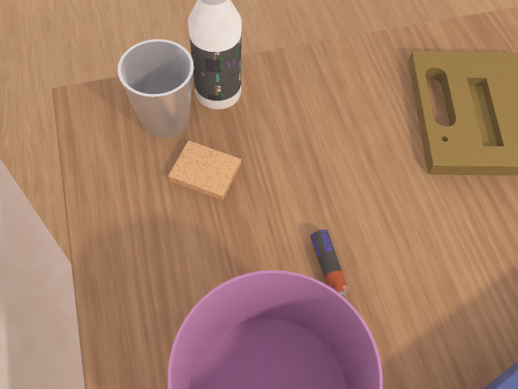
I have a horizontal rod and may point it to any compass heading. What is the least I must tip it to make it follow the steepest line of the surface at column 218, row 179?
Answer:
about 0°
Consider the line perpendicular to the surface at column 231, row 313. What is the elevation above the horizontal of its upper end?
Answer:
about 3°
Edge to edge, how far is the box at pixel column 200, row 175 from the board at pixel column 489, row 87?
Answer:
about 20 centimetres
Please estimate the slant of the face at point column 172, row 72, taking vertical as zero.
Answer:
about 8°
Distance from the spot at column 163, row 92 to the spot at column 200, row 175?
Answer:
about 11 centimetres
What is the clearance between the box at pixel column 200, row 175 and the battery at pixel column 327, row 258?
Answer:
about 10 centimetres
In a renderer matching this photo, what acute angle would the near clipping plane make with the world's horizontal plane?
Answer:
about 29°
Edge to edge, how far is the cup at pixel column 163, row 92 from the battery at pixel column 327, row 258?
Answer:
about 18 centimetres
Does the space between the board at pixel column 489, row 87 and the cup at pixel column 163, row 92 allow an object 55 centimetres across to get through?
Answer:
no
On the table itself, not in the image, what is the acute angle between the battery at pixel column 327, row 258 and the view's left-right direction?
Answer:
about 75°
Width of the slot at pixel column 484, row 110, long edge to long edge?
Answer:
about 2 centimetres
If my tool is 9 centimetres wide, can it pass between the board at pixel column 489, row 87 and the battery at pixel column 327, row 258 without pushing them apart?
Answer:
yes
